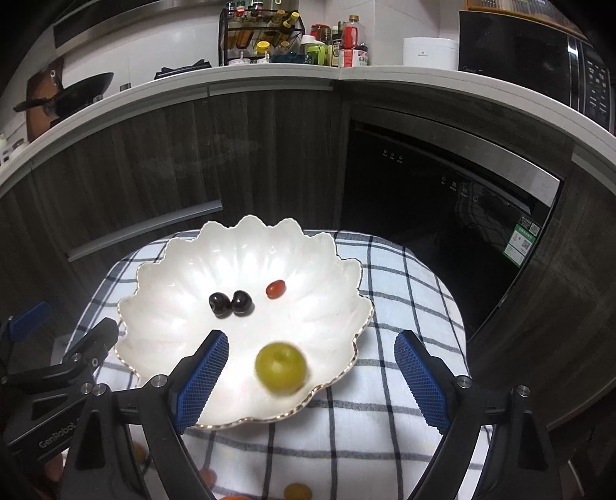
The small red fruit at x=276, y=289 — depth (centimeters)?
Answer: 30.5 cm.
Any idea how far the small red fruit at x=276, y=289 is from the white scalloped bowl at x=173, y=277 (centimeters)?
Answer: 14.8 cm.
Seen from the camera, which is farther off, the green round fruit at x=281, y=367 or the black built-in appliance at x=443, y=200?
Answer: The black built-in appliance.
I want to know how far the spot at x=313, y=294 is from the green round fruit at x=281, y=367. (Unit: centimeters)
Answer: 12.9 cm.
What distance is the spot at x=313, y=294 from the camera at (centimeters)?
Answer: 30.4 cm.
